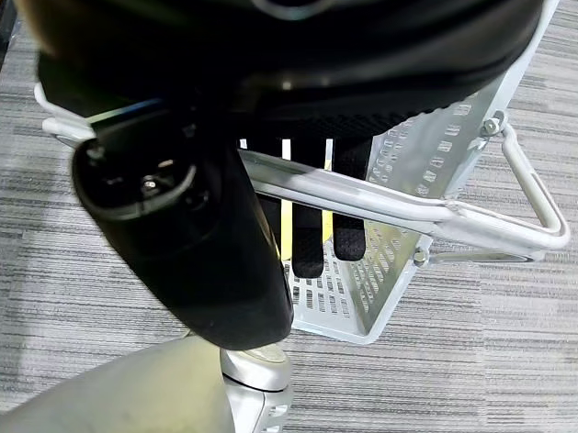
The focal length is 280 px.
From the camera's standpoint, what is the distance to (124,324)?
54.8 centimetres

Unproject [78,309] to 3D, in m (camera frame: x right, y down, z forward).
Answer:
(-0.421, 0.187, 0.548)

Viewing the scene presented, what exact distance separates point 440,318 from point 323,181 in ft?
2.10

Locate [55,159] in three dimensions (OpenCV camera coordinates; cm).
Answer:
(-51.4, -12.6, 61.4)

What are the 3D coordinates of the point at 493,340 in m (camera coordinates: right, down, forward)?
(0.445, 0.272, 0.592)

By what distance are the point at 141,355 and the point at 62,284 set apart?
539 millimetres

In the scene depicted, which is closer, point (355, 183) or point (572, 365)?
point (355, 183)

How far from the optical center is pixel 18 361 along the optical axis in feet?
1.70

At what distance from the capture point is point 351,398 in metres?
0.55

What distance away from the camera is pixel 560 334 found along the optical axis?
60.4 centimetres

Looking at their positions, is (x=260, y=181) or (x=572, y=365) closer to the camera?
(x=260, y=181)

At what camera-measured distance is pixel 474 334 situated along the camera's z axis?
0.59 m

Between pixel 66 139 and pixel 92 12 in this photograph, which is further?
pixel 66 139

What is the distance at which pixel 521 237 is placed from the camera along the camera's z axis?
135 mm

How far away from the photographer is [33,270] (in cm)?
55.8

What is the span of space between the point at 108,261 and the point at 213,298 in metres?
0.62

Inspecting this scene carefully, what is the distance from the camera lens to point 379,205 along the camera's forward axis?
99 millimetres

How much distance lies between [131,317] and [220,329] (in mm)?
580

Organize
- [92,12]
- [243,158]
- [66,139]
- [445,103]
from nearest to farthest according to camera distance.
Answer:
[92,12] → [445,103] → [243,158] → [66,139]

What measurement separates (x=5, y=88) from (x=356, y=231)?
912mm

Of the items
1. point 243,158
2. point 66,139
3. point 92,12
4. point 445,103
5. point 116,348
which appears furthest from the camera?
point 116,348

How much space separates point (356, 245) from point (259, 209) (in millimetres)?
71

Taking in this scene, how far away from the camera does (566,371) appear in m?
0.59
